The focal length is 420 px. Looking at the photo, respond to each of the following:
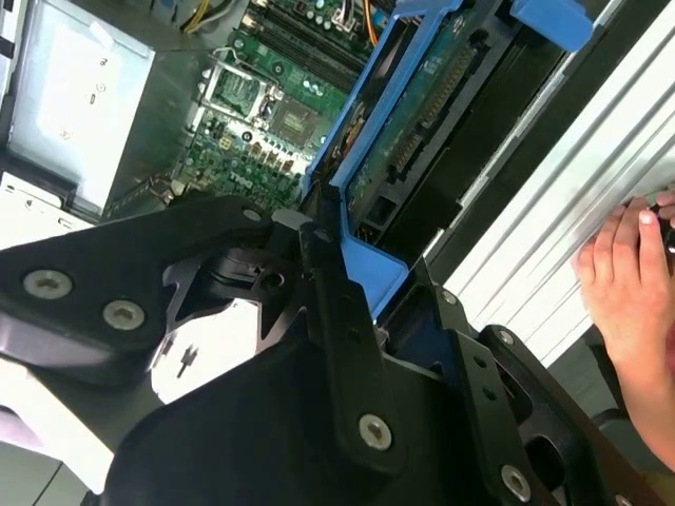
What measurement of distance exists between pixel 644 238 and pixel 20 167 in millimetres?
567

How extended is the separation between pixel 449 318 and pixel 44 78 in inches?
12.52

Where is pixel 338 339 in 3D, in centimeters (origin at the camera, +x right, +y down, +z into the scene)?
(0.0, 1.6, 7.7)

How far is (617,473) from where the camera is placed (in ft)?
0.27

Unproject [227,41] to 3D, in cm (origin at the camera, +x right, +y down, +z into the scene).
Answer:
(-10.5, -20.3, 40.3)

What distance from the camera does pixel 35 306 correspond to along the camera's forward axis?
0.199 ft

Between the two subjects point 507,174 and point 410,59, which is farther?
point 507,174

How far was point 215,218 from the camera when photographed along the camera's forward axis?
10.0 centimetres

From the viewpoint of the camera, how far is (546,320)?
54.1 cm

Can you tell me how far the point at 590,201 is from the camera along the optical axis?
469 millimetres

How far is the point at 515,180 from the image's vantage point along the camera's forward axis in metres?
0.28

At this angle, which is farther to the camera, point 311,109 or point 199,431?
point 311,109

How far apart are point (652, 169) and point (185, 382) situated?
65.6 cm

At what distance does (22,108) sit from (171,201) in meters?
0.14

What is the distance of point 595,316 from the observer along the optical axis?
1.679 ft

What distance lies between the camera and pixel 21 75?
28.3cm

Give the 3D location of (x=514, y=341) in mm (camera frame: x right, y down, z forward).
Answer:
(51, 26, 119)

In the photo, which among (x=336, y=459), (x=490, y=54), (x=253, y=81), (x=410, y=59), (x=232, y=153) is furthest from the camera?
(x=232, y=153)

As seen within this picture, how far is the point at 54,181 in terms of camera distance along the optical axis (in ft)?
1.02

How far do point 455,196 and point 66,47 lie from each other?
0.939 ft

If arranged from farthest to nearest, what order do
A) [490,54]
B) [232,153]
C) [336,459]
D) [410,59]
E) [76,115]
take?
[232,153], [76,115], [410,59], [490,54], [336,459]

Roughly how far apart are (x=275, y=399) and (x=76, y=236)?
4.6cm

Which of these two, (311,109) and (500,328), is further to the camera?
(311,109)
